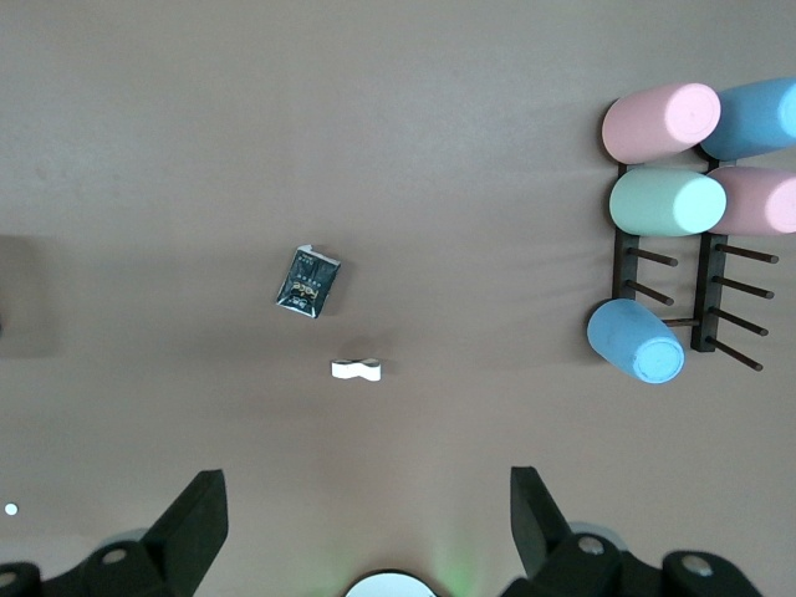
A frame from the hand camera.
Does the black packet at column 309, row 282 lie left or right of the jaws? left
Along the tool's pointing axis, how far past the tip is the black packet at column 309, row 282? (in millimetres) 424 millimetres
